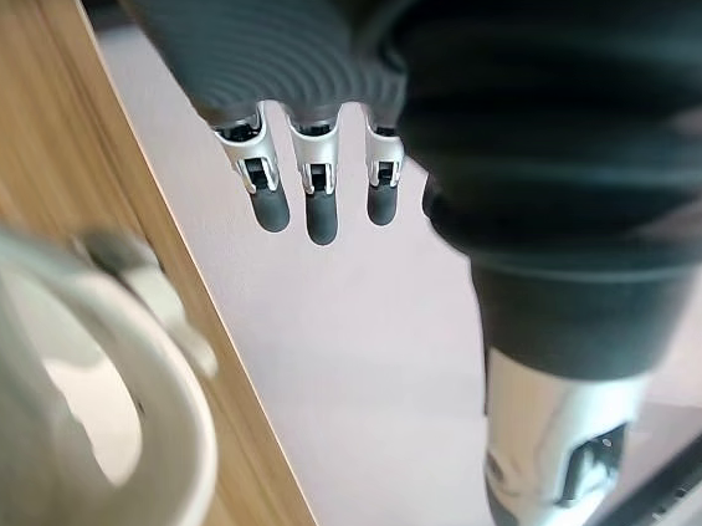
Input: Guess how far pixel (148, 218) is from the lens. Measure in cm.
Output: 13.2 cm.
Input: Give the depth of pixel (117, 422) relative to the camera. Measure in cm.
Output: 12.2 cm.
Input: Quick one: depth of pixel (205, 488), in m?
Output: 0.119 m.
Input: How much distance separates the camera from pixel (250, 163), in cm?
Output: 12.6 cm.
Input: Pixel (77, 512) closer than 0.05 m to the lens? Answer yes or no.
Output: No.
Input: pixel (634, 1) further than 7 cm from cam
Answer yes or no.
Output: No.
